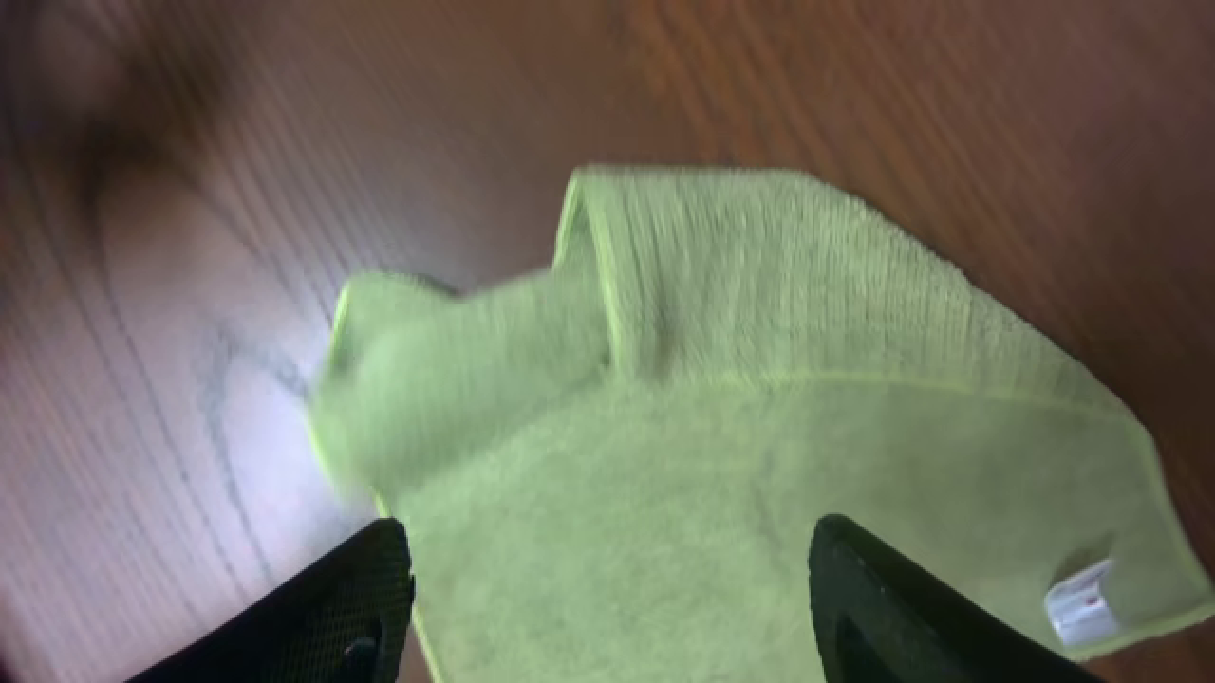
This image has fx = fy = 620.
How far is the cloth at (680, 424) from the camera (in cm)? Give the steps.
Real span ≈ 34.5 cm
Edges: (310, 424), (1141, 424)
Span in pixels = 1141 - 310 = 831 px
Distance from the camera = focal length * real span / span in pixels = 620 * 34.5 / 831 = 25.7 cm
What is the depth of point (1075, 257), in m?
0.247
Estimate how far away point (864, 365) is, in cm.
25.3
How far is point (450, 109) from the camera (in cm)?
26.8
